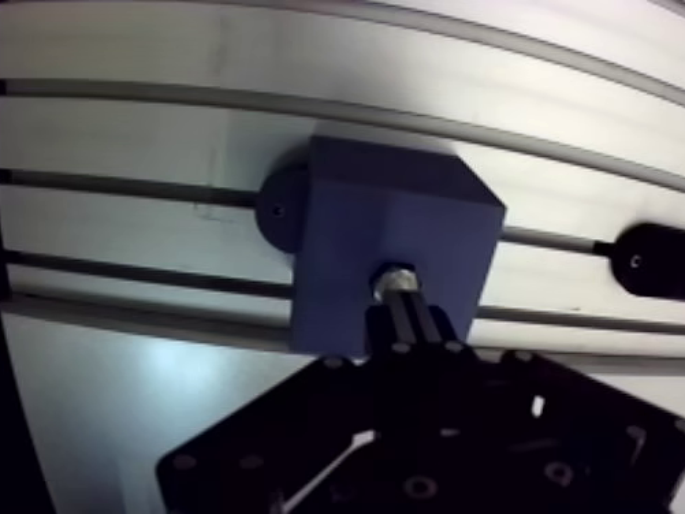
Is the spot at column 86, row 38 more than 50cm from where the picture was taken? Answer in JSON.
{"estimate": false}

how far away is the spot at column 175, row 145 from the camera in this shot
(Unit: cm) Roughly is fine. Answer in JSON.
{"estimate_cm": 24}

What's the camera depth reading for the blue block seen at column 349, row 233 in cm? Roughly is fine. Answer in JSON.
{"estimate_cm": 19}

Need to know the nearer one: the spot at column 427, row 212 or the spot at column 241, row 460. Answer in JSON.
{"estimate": "spot at column 241, row 460"}

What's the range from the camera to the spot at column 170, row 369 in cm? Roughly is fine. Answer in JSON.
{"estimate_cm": 29}

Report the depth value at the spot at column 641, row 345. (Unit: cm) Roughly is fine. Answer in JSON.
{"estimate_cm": 32}

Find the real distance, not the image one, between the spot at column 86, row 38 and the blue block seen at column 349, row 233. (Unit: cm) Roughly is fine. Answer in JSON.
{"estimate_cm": 16}

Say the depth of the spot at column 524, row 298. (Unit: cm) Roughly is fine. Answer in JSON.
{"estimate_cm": 29}

